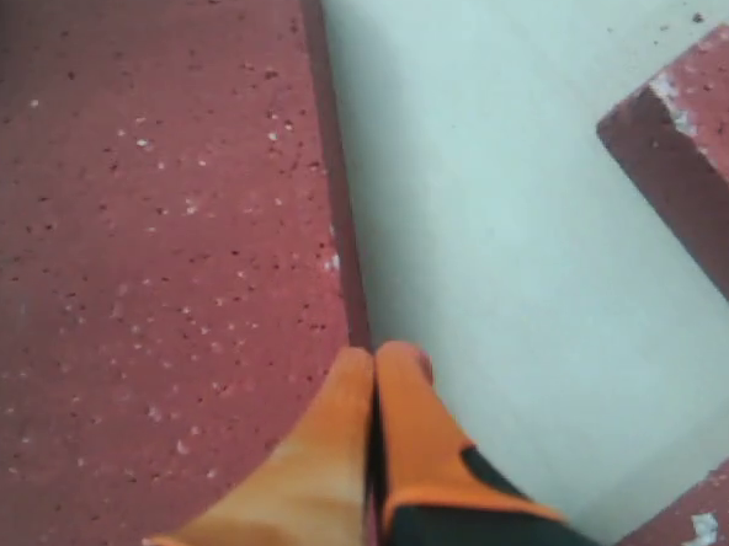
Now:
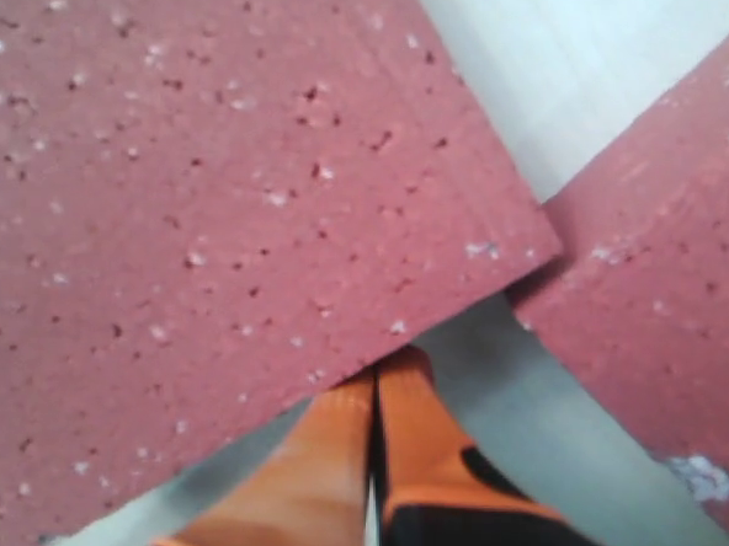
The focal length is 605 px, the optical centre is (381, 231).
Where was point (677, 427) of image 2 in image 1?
out of view
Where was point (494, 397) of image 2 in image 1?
out of view
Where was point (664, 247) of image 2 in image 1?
out of view
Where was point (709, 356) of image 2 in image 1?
out of view
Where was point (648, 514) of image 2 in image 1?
out of view
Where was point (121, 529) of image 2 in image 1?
out of view
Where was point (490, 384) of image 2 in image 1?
out of view
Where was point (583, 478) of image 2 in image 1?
out of view
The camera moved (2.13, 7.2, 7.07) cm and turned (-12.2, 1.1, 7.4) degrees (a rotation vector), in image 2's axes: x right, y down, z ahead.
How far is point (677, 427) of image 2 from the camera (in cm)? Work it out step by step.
Same point in image 1: out of view, so can't triangulate
Depth by eye ≈ 9.7 cm
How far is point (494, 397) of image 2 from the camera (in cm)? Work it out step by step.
Same point in image 1: out of view, so can't triangulate
Depth by eye ≈ 14.9 cm
